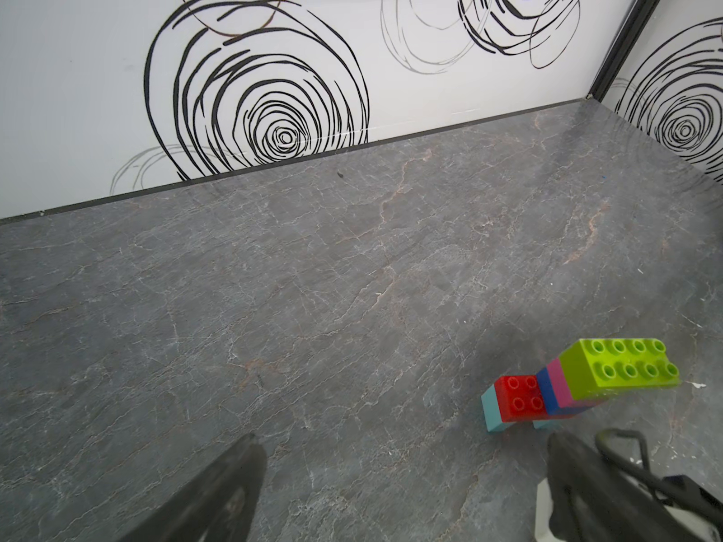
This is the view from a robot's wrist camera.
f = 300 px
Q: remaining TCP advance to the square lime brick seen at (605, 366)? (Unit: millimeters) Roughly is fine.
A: 91
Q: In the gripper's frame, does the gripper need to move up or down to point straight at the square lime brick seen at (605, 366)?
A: down
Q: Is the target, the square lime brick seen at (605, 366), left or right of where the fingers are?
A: right
